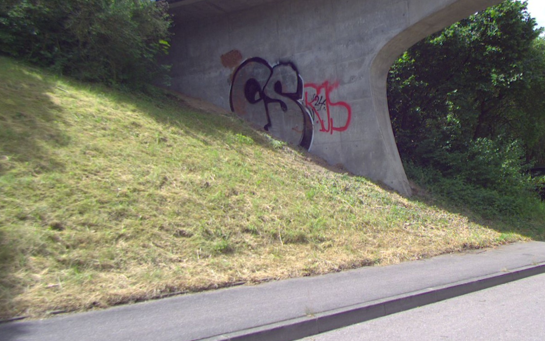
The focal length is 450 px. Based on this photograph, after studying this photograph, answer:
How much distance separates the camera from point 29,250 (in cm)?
560

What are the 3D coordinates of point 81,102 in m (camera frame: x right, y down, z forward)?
(-4.21, -1.45, 10.72)

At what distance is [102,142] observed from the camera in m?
8.81

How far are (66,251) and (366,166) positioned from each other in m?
10.1

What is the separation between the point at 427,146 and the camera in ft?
54.5

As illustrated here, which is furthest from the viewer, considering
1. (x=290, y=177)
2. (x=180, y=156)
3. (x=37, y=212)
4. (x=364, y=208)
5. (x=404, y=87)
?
(x=404, y=87)

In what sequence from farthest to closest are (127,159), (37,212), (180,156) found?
(180,156), (127,159), (37,212)

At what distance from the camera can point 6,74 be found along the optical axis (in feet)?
35.1

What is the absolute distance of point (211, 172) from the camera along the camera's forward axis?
9.50 metres

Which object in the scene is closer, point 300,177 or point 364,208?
point 364,208

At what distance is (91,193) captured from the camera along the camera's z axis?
7.06 metres

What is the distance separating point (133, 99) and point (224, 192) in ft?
19.0

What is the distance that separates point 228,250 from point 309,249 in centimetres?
141

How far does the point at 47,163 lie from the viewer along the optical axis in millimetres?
7485

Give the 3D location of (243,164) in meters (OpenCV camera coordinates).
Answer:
(-0.65, -0.12, 10.75)

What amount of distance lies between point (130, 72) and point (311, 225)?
28.3ft

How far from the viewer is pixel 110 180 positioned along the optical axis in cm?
761

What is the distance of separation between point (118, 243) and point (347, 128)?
984cm

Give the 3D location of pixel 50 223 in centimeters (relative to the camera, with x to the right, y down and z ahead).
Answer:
(-283, 67, 620)

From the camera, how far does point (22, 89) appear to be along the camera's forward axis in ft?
33.5

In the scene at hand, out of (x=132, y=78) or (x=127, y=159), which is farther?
(x=132, y=78)

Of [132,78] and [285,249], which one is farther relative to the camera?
[132,78]

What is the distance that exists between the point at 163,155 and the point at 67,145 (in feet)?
5.97
